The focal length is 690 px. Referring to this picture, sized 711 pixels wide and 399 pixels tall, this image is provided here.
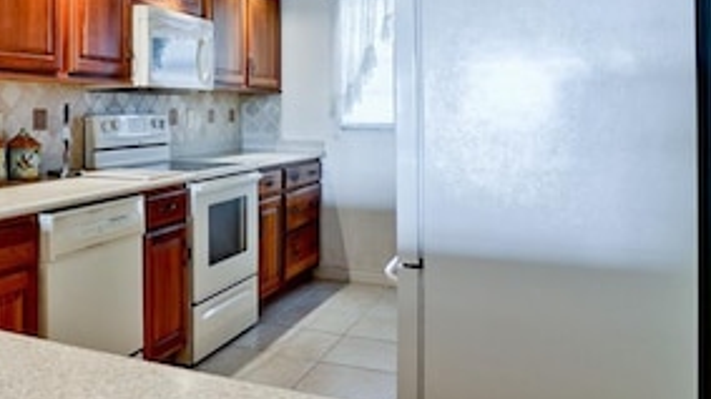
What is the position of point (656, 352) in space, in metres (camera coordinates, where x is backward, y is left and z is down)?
(-2.00, -0.71, 0.36)

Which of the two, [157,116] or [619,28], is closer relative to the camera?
[619,28]

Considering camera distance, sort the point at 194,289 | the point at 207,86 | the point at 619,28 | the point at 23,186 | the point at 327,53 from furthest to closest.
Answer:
the point at 327,53 → the point at 207,86 → the point at 194,289 → the point at 23,186 → the point at 619,28

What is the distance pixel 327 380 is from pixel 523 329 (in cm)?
135

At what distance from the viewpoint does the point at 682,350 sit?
6.53ft

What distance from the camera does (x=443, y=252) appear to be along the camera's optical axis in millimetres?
2102

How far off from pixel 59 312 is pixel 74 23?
120 centimetres

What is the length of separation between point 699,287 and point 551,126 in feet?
1.90

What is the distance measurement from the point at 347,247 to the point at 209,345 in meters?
1.74

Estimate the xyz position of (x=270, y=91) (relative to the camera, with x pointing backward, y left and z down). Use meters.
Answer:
(-4.80, 0.61, -0.75)

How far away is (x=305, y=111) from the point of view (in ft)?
16.1

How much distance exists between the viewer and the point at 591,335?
6.66ft

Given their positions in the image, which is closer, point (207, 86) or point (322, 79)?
point (207, 86)

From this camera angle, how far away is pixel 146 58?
3.14 meters

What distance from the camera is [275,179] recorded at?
410cm

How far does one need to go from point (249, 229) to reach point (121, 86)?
1024 mm

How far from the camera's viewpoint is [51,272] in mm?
2211

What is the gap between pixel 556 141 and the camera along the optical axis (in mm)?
1988

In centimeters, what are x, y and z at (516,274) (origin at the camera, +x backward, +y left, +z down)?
(-206, -40, 19)

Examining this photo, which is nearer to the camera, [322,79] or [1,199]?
[1,199]

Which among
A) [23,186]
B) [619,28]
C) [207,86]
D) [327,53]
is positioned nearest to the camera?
[619,28]

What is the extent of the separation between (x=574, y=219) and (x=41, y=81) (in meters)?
2.01

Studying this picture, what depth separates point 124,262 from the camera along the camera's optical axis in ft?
8.55
